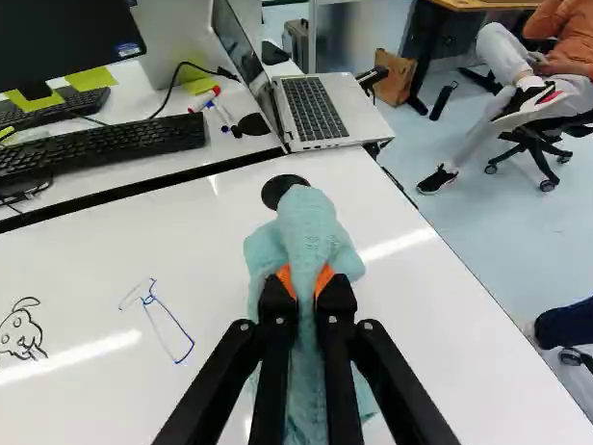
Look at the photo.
Can the camera see the worktop right now?
Answer:
Yes
Does the photo show a green towel?
Answer:
Yes
Find a laptop and give the pixel.
Answer:
315,109
